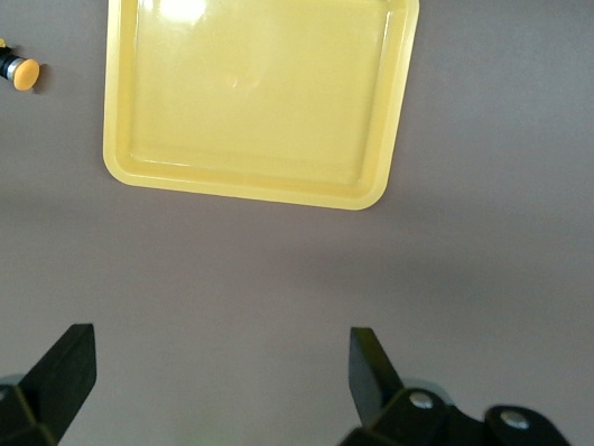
The forward distance from the fingertips along the tool axis to the yellow tray at x=256, y=81 is thirty-six centimetres.
To bring the tool in line with the yellow tray at x=256, y=81, nudge it right.
To face the yellow tray at x=256, y=81 head-on, the arm should shift in its camera frame up.
